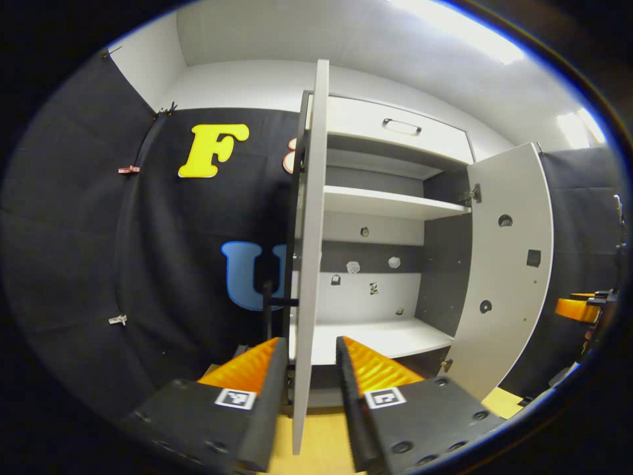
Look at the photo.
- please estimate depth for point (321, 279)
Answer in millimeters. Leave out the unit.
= 702
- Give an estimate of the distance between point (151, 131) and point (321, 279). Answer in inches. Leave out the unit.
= 43.3
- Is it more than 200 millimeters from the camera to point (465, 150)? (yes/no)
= Yes
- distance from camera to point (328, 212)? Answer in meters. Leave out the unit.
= 0.712
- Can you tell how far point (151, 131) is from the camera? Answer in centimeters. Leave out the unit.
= 65.2
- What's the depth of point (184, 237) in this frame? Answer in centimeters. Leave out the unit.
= 69.0
